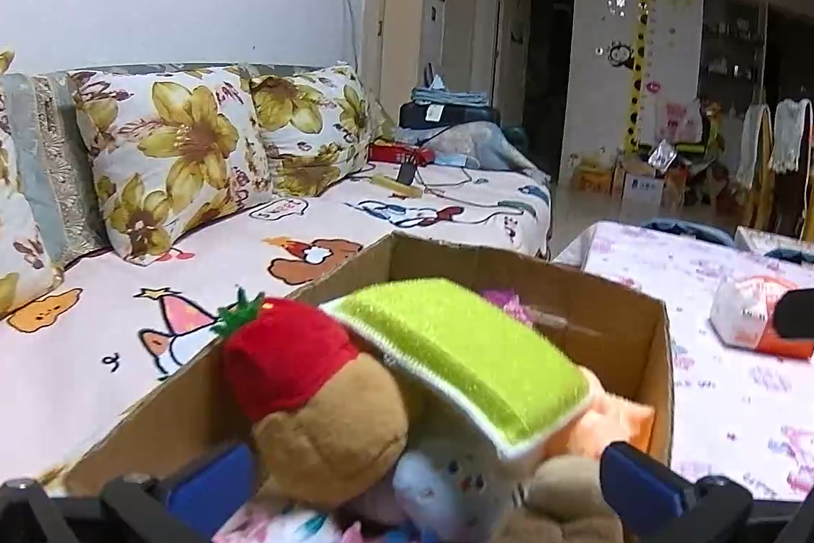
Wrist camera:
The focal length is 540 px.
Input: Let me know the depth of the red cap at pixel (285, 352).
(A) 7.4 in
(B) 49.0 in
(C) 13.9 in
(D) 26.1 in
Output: (A)
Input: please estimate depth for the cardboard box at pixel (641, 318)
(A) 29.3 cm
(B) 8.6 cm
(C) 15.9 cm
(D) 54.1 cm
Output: (A)
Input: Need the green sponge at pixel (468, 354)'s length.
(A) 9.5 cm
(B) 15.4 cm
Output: (A)
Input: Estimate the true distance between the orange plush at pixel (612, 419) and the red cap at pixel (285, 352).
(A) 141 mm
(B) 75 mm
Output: (A)
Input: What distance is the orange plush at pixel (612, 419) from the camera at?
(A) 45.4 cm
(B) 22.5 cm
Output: (B)
